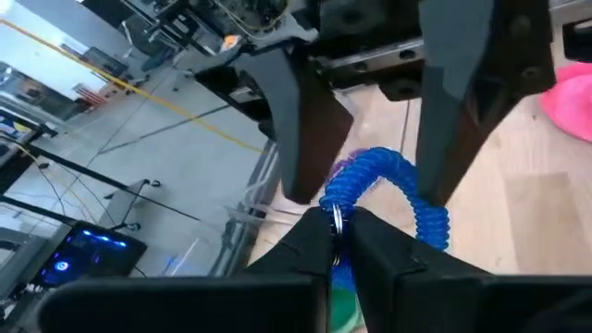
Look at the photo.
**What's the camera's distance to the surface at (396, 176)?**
119 millimetres

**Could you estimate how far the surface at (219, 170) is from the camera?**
2144 millimetres

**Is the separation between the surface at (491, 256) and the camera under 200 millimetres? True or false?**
false

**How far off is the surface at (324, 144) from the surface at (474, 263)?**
210 millimetres

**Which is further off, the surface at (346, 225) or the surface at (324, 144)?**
the surface at (324, 144)

